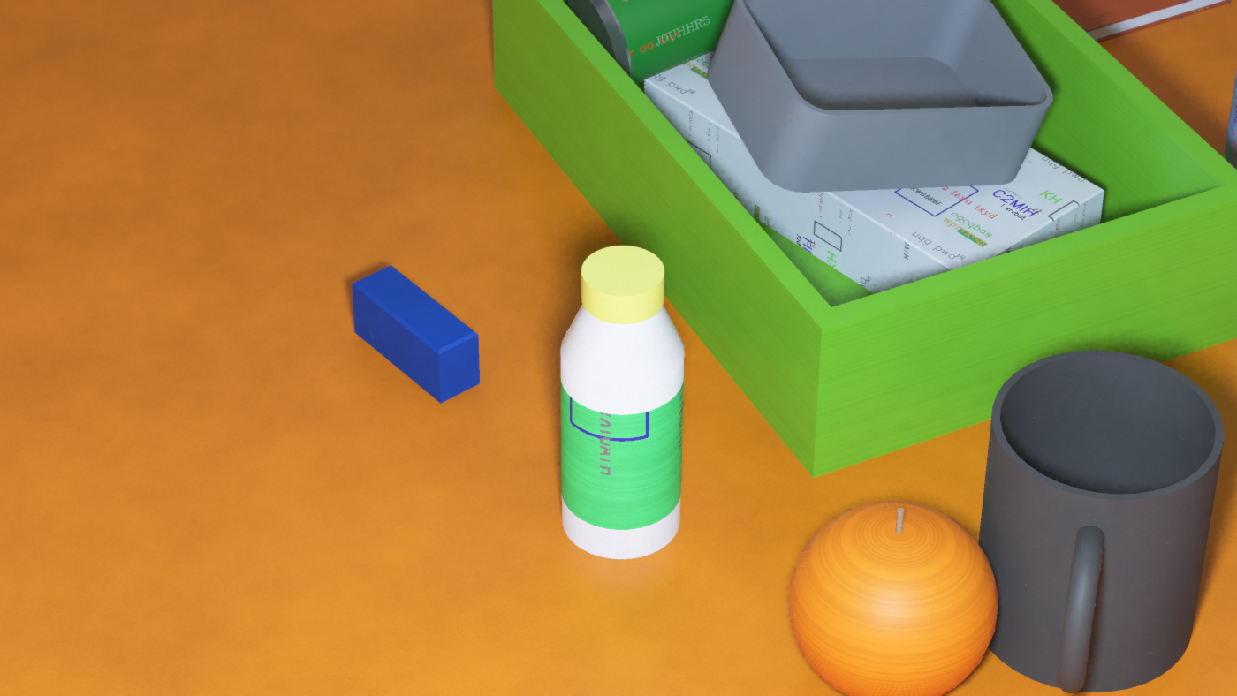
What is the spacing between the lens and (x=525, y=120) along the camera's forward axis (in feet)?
4.702

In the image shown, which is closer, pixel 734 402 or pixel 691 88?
pixel 734 402

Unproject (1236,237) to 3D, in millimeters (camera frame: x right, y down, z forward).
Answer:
(248, -45, 1281)

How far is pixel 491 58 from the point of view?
147.6 cm

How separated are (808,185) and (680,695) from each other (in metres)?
0.237

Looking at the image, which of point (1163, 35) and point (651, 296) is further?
point (1163, 35)

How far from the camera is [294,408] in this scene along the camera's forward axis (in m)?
1.281

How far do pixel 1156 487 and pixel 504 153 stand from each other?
0.368 m

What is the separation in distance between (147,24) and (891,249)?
397 mm

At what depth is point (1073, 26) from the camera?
1.364 meters

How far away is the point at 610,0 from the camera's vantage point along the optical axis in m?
1.369

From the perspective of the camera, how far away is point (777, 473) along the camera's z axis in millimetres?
1251

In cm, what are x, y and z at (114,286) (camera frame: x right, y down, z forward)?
(-21.2, -2.6, 134.2)

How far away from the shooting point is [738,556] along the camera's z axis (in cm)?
121.4

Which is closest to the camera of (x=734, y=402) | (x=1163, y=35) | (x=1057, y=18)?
(x=734, y=402)

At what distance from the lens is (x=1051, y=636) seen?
1.147 m

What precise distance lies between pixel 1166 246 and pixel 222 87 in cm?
44.9
